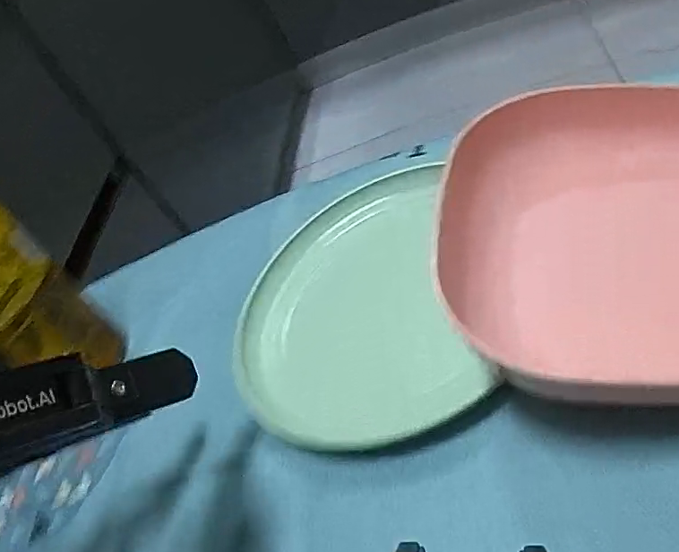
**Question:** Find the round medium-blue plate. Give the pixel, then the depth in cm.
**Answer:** I can't find the round medium-blue plate in this picture.

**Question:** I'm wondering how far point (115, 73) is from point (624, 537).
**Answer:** About 94.0 centimetres apart.

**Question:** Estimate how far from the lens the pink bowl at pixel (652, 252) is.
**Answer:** Roughly 21.8 centimetres.

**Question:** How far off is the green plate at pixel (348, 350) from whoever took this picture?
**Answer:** It's roughly 26.7 centimetres from the lens.

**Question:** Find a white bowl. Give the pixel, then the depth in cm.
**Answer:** This photo doesn't show any white bowl.

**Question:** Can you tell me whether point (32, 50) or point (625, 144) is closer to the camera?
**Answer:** That's point (625, 144).

